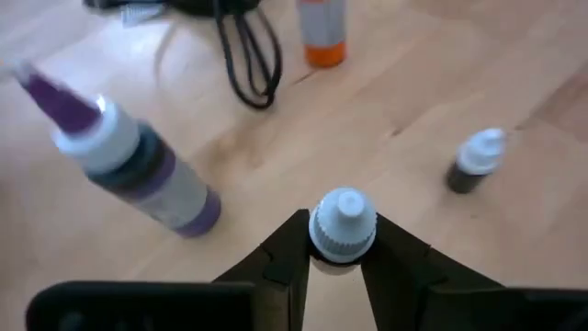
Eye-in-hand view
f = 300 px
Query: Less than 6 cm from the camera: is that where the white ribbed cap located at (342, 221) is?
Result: nope
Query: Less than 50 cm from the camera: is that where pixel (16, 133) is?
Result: yep
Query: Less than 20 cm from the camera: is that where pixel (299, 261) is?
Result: yep
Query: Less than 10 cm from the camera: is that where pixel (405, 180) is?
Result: nope
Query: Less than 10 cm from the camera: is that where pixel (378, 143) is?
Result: nope
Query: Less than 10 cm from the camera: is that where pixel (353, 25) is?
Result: nope
